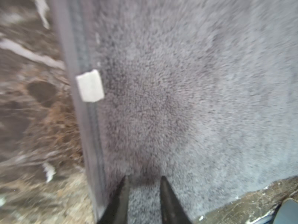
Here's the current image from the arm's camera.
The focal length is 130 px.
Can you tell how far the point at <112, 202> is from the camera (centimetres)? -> Around 6.7 cm.
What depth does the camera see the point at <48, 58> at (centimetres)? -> Depth: 7.7 cm.
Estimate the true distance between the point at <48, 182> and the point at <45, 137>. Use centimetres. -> Somewhere around 3.6 cm.
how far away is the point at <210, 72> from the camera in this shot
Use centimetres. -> I'd estimate 9.2 cm.
